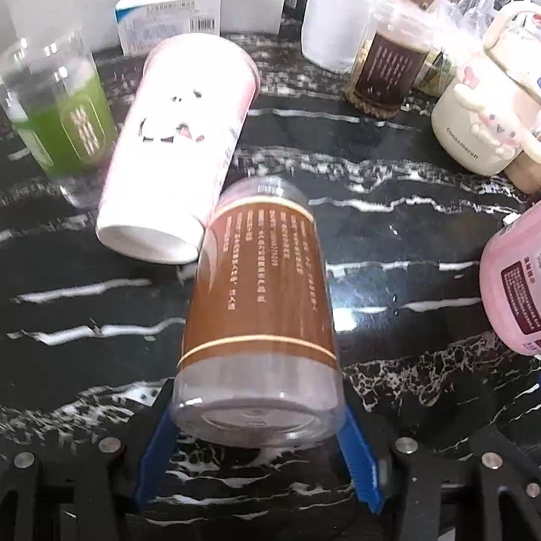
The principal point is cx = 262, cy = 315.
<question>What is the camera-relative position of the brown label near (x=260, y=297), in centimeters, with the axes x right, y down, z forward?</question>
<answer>(0.0, -0.1, 10.2)</answer>
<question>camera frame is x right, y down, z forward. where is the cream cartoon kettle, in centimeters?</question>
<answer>(17.9, -15.8, 16.2)</answer>
